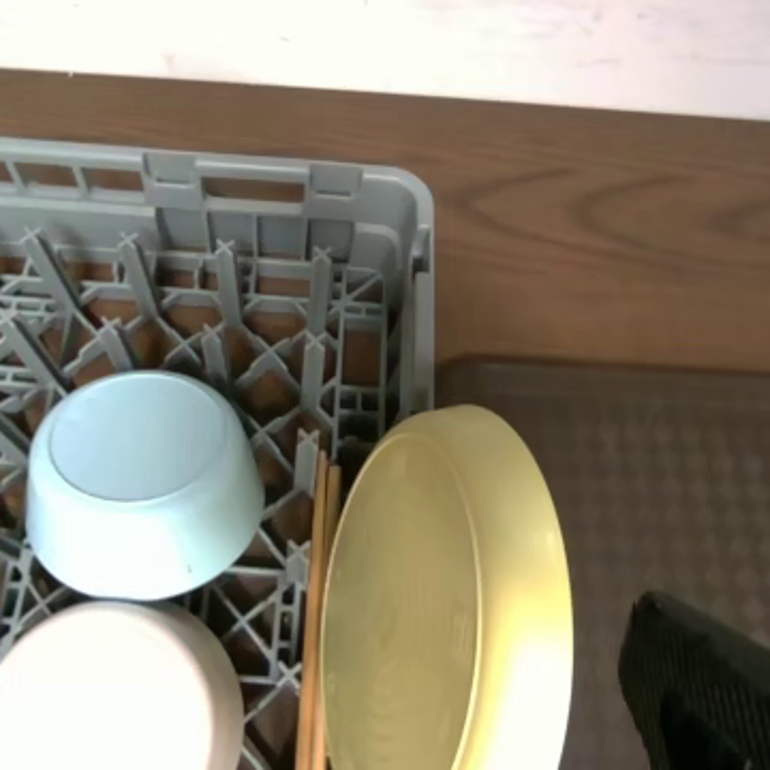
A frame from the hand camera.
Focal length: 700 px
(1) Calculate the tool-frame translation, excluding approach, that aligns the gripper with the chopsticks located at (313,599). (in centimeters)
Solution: 0.7 centimeters right, then 19.2 centimeters down.
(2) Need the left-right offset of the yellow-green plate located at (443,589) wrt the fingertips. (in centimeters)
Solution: 5.0 centimeters right.
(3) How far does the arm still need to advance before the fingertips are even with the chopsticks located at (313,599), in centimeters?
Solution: 21.1 centimeters.
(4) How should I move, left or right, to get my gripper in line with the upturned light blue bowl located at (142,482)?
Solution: Left.
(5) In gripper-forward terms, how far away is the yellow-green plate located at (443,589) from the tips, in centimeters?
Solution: 11.6 centimeters.
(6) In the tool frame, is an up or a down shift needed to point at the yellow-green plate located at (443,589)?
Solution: Down.
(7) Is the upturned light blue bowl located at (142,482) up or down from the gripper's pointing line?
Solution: Down.
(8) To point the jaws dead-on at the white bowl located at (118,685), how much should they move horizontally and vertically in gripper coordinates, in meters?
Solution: 0.075 meters left, then 0.165 meters down.
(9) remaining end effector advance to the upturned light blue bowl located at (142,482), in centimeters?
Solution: 18.2 centimeters.
